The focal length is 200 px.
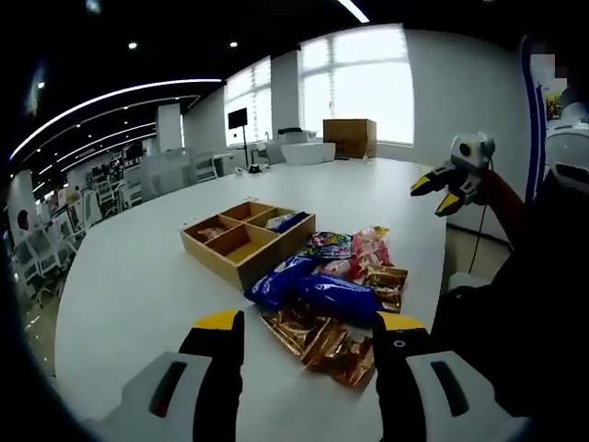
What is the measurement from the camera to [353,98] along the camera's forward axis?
6.989 feet

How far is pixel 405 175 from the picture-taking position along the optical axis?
0.980 metres

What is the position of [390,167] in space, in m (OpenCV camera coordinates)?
(0.594, -0.392, 1.213)

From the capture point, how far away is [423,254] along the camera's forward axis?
1.022ft

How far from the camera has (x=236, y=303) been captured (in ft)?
0.771

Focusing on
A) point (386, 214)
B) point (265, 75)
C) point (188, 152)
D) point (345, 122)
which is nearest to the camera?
point (386, 214)

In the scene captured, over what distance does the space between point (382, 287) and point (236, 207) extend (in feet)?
1.214

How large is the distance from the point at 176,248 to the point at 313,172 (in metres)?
0.820

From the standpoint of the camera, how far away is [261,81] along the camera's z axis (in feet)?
9.478

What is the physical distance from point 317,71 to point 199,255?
305.5cm

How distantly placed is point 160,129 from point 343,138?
16.414 feet

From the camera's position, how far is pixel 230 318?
8.9cm

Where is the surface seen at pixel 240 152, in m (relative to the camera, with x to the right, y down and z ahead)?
(-1.279, -1.406, 3.495)

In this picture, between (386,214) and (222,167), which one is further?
(222,167)

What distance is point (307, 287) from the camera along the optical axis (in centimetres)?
21.5

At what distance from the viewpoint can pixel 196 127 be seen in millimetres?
4693

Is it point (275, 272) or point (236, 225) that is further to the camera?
point (236, 225)

